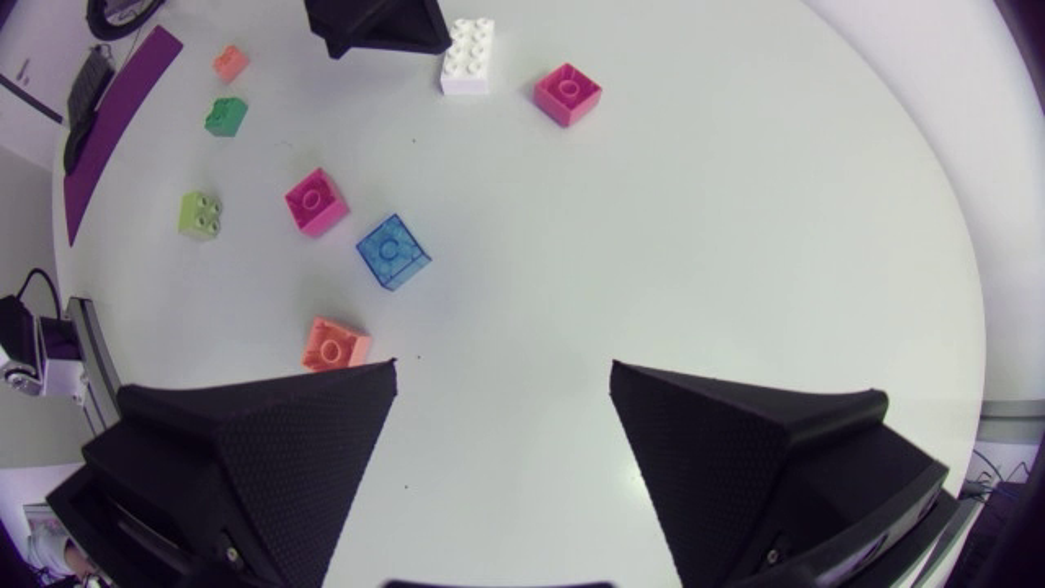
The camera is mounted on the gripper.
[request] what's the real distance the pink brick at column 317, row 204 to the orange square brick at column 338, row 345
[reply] 8.7 cm
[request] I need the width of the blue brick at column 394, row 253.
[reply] 2.9 cm
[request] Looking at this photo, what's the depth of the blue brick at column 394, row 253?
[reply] 20.2 cm
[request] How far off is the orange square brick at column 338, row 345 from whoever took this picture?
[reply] 19.1 cm
